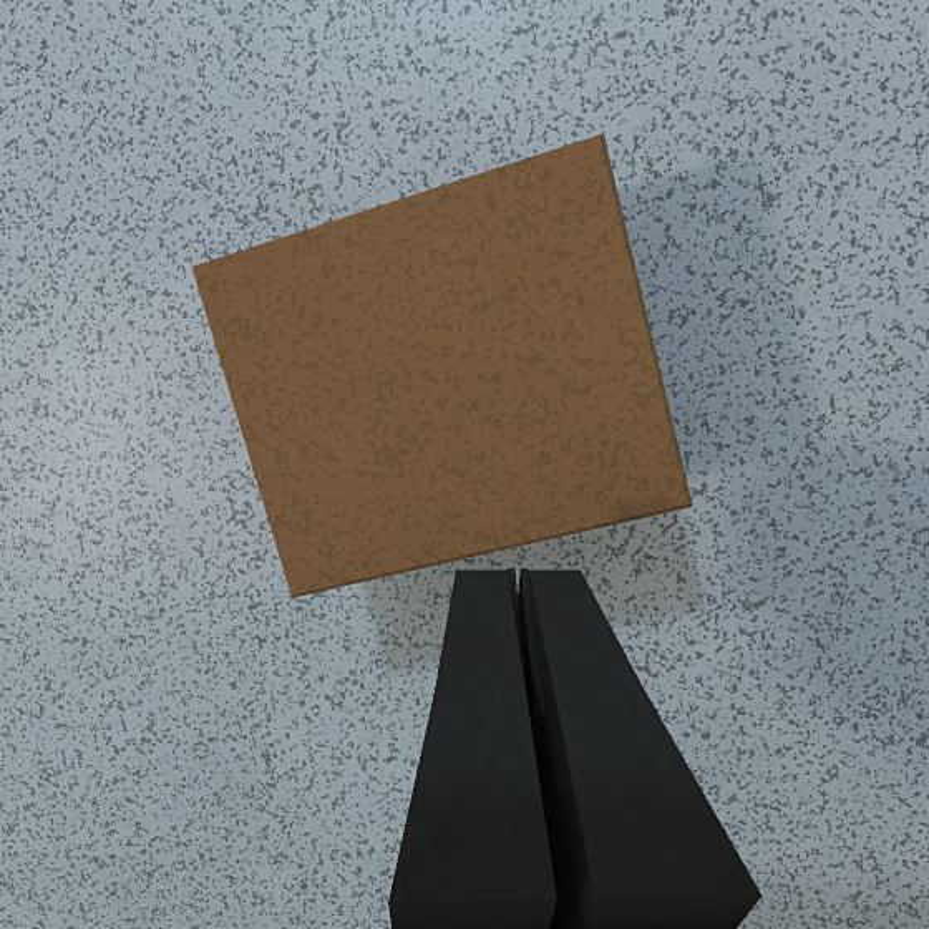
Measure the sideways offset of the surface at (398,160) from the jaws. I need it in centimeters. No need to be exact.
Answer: Compared with the fingertips, the surface at (398,160) sits off to the side by 2 centimeters to the left.
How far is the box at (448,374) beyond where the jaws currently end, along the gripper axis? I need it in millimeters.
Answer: The box at (448,374) lies ahead of the gripper tips, along the gripper axis, by 39 millimeters.
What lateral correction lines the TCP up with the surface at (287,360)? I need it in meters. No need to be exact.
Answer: The lateral move that lines the hand up with the surface at (287,360) is 0.04 meters to the left.
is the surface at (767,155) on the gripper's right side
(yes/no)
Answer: Yes.
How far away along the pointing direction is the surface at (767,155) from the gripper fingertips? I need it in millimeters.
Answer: Measured along the approach axis, the fingertips are short of the surface at (767,155) by 91 millimeters.
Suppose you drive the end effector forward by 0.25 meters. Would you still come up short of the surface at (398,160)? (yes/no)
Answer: No.
